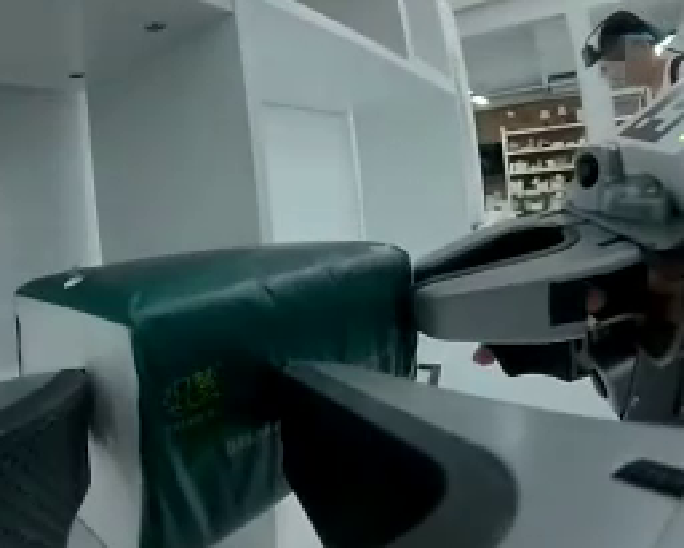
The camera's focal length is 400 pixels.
the depth at pixel [65, 415]? Measure in m. Format: JSON
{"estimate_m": 0.071}

What's the z-distance of pixel [311, 68] from the camera? Measure in m. Format: JSON
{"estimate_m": 0.476}

Could you estimate how far pixel [41, 4] is from the camera? Measure in m. Format: JSON
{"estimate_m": 0.152}

Who's farther from the camera here, pixel [239, 370] or pixel [201, 239]? Format: JSON
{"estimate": "pixel [201, 239]"}

how far behind pixel [372, 295], depth-wise, is pixel [148, 153]? Measure in m. Format: JSON
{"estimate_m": 0.164}

Find the distance between pixel [201, 239] and pixel [41, 4]. Measure in m. Format: JSON
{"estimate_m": 0.205}

Estimate the distance that separates pixel [311, 68] and pixel [148, 153]. Measure in m. Format: JSON
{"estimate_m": 0.267}

